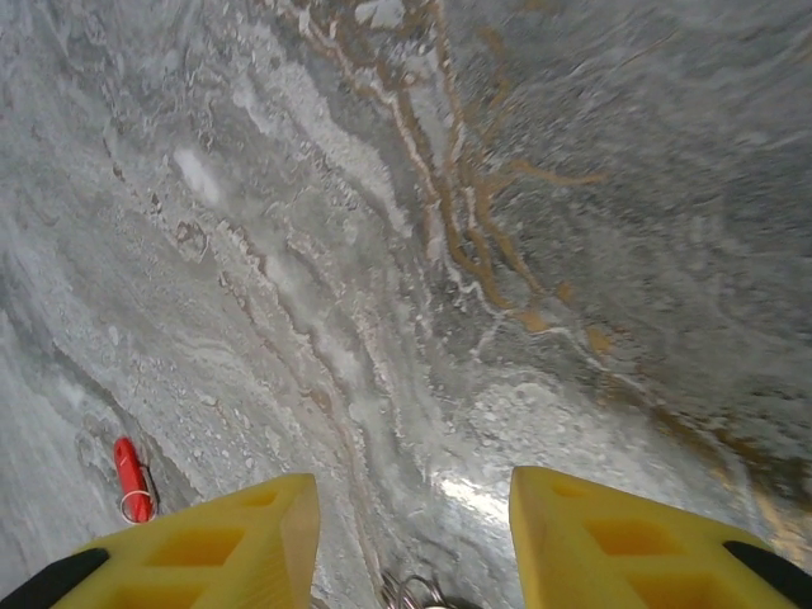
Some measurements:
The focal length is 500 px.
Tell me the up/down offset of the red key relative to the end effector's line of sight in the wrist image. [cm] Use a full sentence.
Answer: To line the gripper up with the red key in its own frame, it must move 12.3 cm down.
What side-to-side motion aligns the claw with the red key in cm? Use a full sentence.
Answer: Compared with the fingertips, the red key sits off to the side by 13.5 cm to the left.
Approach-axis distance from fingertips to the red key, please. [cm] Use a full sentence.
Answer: For the fingertips to be even with the red key, the arm must advance 11.3 cm.
